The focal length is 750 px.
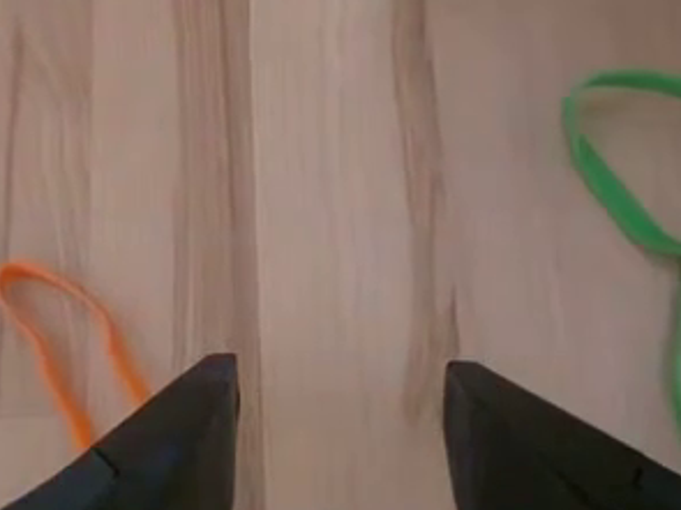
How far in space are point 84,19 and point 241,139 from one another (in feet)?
0.21

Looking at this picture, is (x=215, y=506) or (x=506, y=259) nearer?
(x=215, y=506)

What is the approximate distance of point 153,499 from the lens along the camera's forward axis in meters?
0.06

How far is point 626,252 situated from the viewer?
17.2 cm

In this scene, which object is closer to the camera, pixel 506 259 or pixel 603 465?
pixel 603 465

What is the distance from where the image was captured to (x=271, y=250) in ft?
0.61

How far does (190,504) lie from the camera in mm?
70

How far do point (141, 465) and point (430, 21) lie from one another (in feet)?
0.49

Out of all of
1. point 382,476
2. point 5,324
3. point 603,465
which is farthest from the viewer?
point 5,324

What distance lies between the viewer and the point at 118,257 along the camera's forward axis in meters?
0.19

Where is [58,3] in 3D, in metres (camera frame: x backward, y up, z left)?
(-0.213, 0.074, 0.083)

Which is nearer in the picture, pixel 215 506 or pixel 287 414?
pixel 215 506

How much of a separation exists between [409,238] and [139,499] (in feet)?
0.41

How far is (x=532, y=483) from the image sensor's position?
0.262 ft

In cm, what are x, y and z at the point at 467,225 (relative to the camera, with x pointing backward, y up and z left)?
(-17.9, 0.7, -2.9)

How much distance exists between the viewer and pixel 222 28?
0.661ft

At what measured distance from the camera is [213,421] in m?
0.08

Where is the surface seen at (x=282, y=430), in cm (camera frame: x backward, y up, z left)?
(-17.6, -4.1, 1.4)

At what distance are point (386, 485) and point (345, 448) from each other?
0.040 ft

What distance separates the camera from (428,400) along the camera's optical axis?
17.2cm

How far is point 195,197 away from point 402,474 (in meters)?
0.09

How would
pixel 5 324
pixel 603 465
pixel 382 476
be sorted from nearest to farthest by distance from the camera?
pixel 603 465
pixel 382 476
pixel 5 324

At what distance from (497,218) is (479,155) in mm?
16
